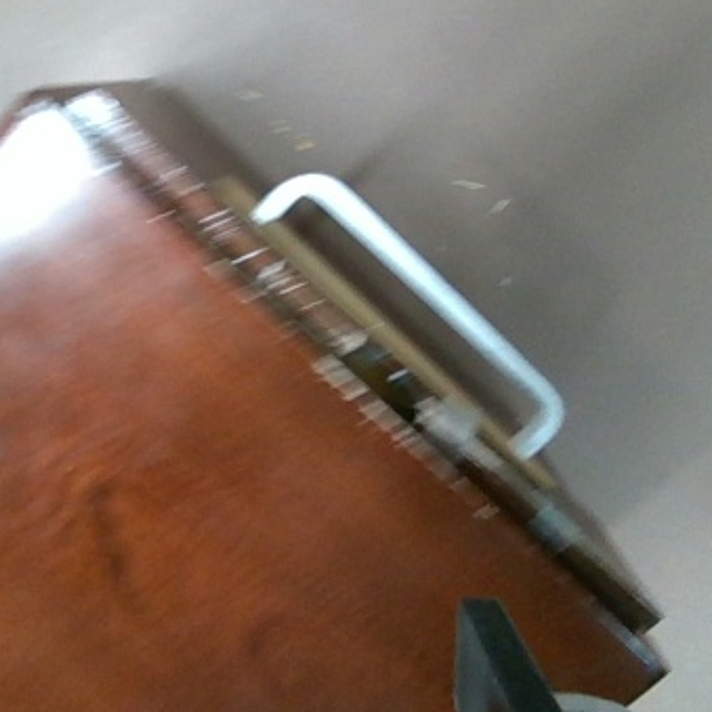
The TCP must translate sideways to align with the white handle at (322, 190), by 3.2 centimetres right.
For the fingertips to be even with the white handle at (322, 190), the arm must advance 19.3 centimetres.
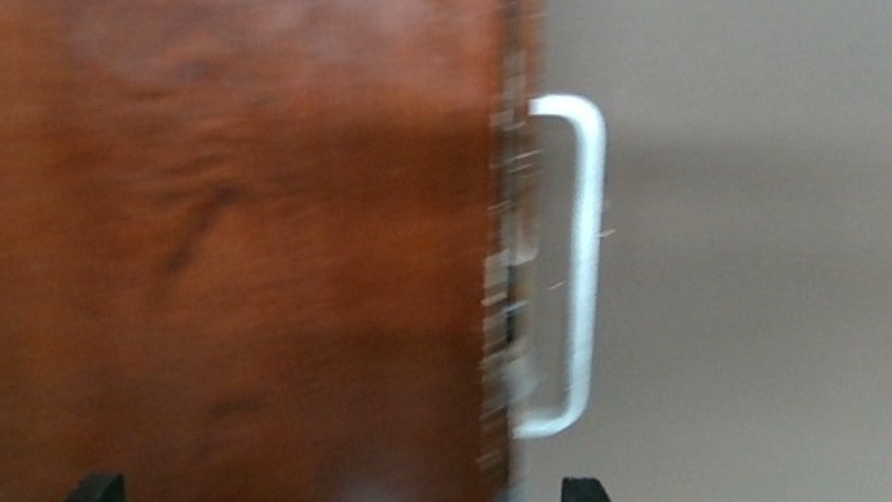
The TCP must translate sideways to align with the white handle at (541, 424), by 11.9 centimetres right.
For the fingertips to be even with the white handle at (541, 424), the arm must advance 36.4 centimetres.
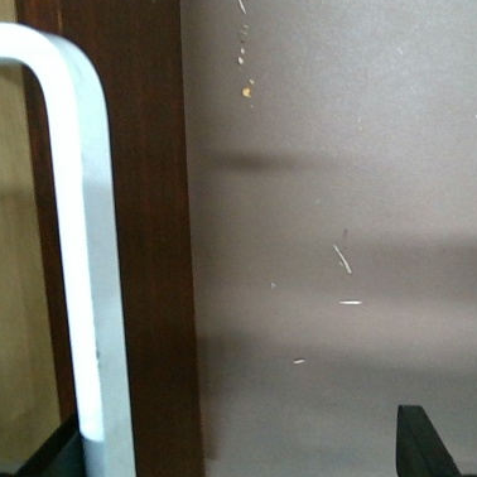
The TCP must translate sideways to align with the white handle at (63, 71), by 4.3 centimetres left.
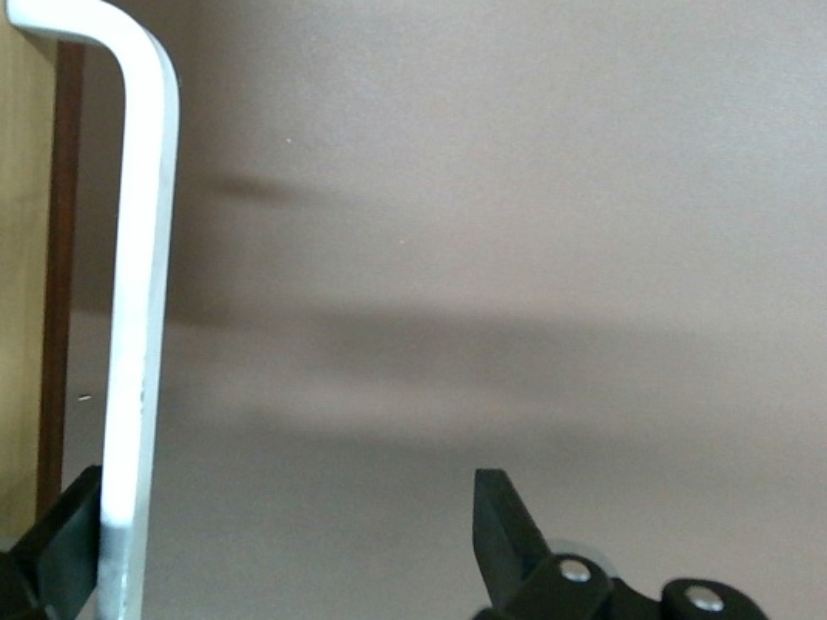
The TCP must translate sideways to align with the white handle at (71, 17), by 4.3 centimetres left.
